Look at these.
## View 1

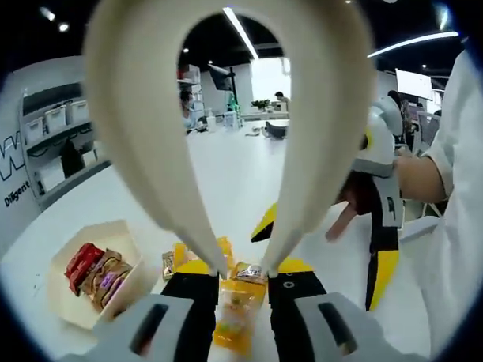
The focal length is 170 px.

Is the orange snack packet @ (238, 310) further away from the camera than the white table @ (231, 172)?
no

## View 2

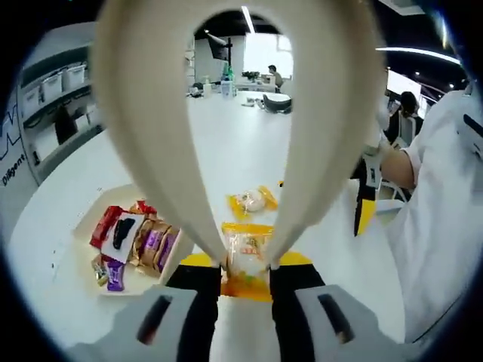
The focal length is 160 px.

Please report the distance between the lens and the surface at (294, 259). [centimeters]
around 9.0 cm

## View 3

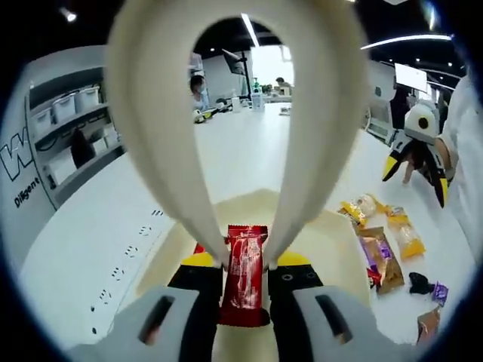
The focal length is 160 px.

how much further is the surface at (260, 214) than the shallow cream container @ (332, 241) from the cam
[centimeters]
around 5.2 cm

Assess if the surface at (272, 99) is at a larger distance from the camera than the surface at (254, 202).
yes

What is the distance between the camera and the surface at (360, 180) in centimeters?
around 24.3 cm

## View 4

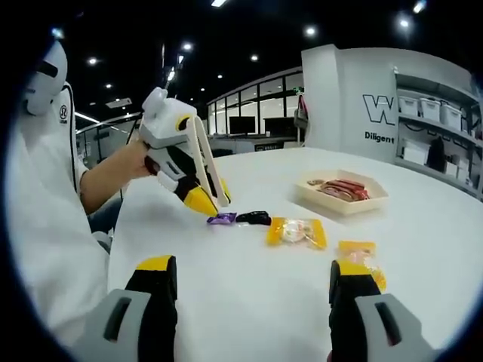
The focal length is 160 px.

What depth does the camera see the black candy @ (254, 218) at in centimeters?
around 22.7 cm

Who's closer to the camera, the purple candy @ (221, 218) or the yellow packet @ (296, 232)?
the yellow packet

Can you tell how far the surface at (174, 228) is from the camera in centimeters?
around 21.3 cm

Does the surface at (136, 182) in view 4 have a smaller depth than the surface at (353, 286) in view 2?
no

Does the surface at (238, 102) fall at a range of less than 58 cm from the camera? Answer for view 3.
no

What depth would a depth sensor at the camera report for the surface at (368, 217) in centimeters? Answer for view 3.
around 16.4 cm

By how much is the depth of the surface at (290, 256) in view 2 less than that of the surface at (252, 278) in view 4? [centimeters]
4.2 cm

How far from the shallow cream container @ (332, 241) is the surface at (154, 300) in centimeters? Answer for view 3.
around 16.6 cm

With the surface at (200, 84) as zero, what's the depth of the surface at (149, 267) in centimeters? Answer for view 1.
around -377.5 cm

